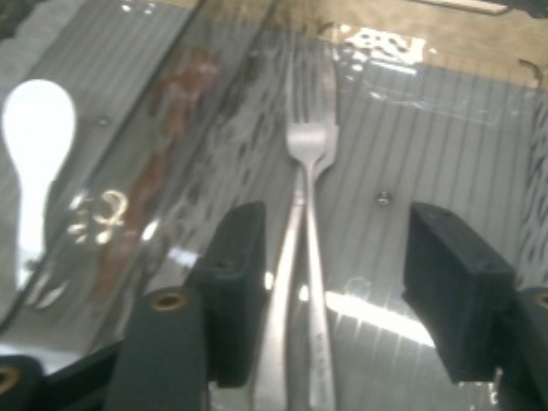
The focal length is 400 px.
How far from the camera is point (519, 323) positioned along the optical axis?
0.063m

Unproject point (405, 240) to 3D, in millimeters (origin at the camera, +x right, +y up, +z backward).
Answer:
(71, -19, -213)

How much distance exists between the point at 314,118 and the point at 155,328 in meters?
0.203

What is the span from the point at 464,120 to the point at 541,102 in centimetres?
4.8

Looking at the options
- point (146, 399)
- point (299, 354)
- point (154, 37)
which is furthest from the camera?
point (154, 37)

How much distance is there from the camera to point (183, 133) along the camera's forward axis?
208 mm

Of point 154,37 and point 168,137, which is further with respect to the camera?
point 154,37

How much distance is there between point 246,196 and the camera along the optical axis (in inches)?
9.21

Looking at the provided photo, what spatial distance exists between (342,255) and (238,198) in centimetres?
6.7

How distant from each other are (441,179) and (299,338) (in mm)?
120

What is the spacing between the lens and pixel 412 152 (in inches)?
9.25

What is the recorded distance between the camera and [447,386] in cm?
18.2

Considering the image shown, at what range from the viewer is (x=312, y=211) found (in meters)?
0.222

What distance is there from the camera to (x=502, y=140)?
231 millimetres

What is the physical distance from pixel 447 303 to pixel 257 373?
137 millimetres

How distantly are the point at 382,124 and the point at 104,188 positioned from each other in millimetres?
163

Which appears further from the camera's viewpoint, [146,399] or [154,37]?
[154,37]

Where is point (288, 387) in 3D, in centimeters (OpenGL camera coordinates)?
(0.7, -8.6, -18.8)

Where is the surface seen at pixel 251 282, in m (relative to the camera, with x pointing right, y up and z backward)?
(-0.004, -0.015, -0.079)

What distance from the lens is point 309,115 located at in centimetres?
24.8

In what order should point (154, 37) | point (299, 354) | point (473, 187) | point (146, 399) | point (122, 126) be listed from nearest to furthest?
1. point (146, 399)
2. point (122, 126)
3. point (299, 354)
4. point (473, 187)
5. point (154, 37)

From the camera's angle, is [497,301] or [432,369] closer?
[497,301]

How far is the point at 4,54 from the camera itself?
27.3 cm
